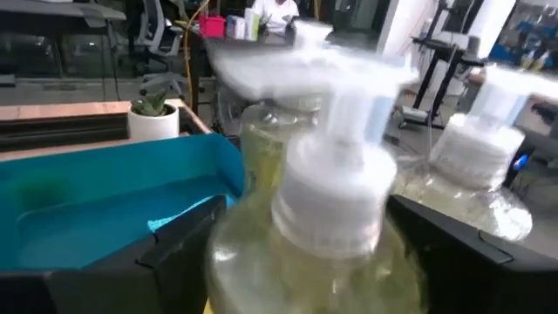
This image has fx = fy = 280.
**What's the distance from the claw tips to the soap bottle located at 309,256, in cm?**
4.1

